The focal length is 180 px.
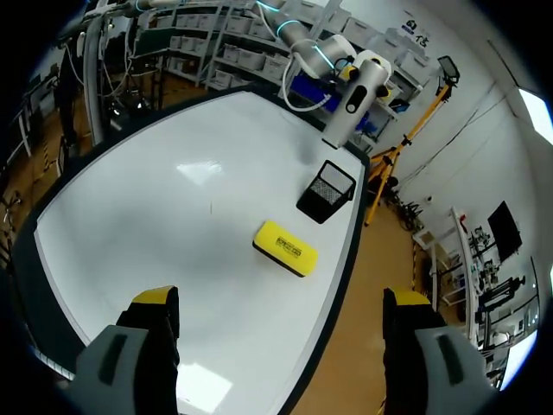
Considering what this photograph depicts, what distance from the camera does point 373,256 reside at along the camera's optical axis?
5.012 ft

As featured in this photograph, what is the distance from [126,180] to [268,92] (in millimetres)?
697

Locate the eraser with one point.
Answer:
(285, 247)

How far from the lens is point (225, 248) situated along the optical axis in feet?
0.919

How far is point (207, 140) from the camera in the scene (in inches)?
15.74

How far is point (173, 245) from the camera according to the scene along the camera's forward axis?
24.5cm

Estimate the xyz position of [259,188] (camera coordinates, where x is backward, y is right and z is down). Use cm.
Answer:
(-37.7, -4.5, -4.8)

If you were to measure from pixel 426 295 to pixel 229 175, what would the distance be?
8.133 ft

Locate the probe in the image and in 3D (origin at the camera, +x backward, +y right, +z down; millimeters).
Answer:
(350, 108), at (-262, 120, -178)

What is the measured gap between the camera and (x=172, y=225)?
262 mm

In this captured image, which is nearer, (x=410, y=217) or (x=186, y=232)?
(x=186, y=232)

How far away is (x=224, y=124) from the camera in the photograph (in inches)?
18.13

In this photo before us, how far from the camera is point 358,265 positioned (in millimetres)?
1397

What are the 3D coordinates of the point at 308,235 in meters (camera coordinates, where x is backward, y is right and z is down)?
(-0.358, 0.054, 0.047)

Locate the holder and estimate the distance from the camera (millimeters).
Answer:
[327,191], 326 millimeters

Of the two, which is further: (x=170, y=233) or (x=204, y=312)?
(x=170, y=233)

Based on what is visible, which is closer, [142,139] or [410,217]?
[142,139]

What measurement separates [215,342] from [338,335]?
1157mm

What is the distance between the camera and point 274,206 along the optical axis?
36.7cm

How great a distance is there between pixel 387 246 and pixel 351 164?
149.5 centimetres
